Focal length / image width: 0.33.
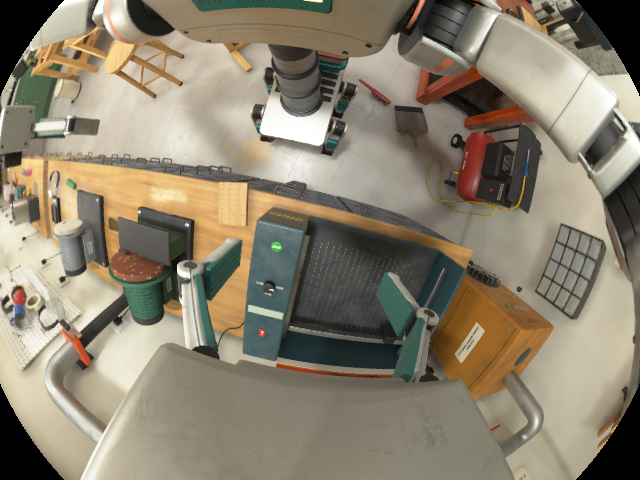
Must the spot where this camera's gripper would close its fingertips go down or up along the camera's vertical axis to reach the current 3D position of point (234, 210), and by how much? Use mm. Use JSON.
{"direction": "up", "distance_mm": 121}

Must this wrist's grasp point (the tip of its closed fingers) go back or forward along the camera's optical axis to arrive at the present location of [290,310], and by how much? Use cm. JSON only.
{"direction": "forward", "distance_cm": 47.1}

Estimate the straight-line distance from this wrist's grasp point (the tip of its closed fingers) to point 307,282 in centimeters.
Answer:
54.6

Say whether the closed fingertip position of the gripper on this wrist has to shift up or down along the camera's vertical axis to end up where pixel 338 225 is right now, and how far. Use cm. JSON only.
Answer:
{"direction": "up", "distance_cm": 7.1}

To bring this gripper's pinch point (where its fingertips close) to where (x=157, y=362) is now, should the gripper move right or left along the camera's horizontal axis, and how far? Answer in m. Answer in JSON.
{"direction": "left", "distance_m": 0.033}

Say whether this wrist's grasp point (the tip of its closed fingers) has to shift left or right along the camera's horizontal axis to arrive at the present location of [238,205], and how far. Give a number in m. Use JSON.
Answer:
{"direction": "left", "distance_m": 0.251}

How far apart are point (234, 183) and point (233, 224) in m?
0.13

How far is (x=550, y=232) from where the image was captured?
2.394ft

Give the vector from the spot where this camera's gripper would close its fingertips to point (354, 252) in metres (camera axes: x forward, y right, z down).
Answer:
(0.503, 0.117, 0.013)

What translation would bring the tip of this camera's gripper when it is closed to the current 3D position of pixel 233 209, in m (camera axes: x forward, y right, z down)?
(0.461, -0.270, -0.124)

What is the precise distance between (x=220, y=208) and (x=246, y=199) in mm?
97

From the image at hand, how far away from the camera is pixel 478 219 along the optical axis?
1452 millimetres

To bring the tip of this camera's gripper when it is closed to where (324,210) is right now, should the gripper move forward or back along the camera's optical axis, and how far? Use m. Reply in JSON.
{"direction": "forward", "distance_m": 0.490}

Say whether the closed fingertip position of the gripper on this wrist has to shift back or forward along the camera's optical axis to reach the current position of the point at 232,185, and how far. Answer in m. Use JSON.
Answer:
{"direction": "forward", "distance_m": 0.438}

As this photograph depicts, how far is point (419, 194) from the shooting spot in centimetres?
149.9

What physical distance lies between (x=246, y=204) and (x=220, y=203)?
9.1 cm

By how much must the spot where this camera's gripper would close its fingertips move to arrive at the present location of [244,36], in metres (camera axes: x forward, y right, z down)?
(0.076, -0.135, -0.408)

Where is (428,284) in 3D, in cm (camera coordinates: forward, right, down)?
(69.7, 40.0, 16.4)

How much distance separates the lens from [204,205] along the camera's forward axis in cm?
64.1

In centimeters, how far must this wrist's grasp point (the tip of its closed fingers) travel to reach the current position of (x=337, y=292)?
57.3
